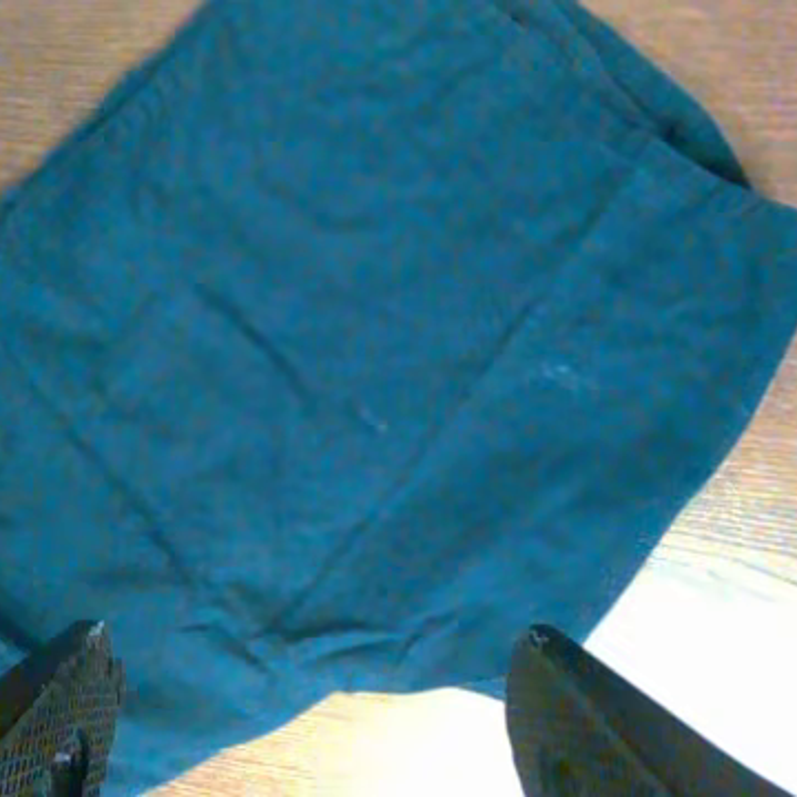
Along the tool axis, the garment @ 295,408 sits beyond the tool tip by twenty-two centimetres.
